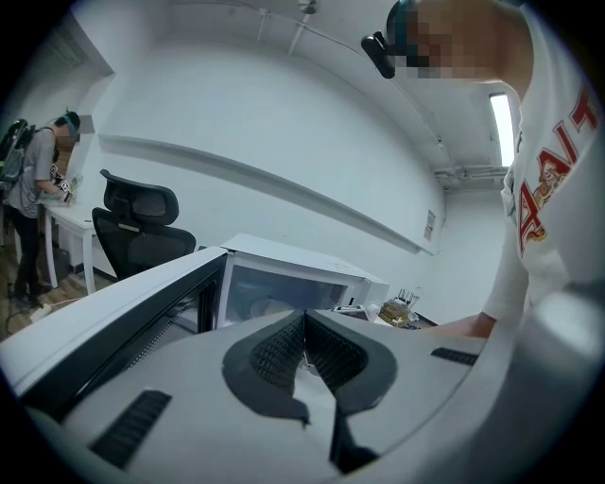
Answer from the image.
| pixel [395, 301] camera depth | 2.18 m |
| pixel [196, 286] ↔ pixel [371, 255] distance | 2.10 m |
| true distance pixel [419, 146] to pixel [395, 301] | 2.74 m |
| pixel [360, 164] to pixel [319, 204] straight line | 0.67 m |
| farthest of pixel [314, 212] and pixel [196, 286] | Pixel [314, 212] |
